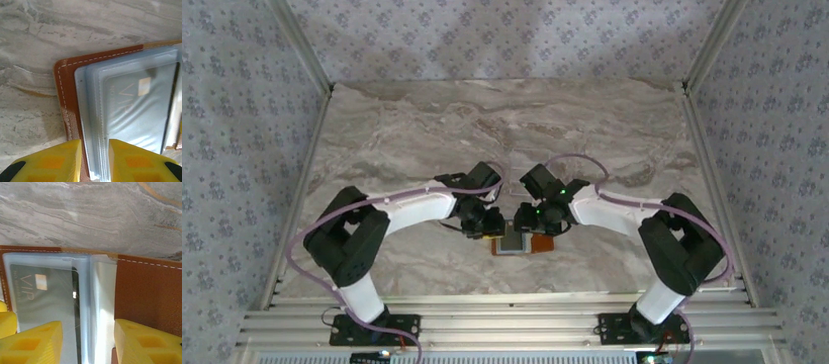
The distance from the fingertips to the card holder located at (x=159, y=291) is 4 centimeters.
